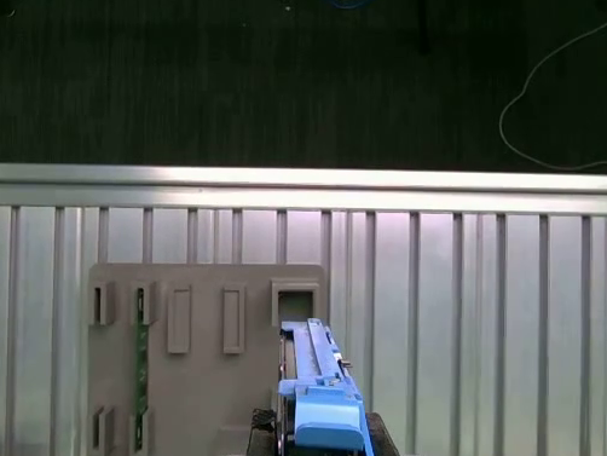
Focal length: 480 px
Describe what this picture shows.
A blue gripper reaches over a grey fixture board with slots and a thin green piece in it, on a ribbed silver metal surface with a dark area beyond.

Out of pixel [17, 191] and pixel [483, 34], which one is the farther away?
pixel [483, 34]

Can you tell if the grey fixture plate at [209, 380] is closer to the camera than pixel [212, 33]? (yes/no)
yes

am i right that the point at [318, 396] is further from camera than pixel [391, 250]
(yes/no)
no

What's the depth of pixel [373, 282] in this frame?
43.4 cm

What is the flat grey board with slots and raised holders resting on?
A ribbed silver metal surface

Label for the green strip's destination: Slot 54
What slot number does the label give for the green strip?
Slot 54

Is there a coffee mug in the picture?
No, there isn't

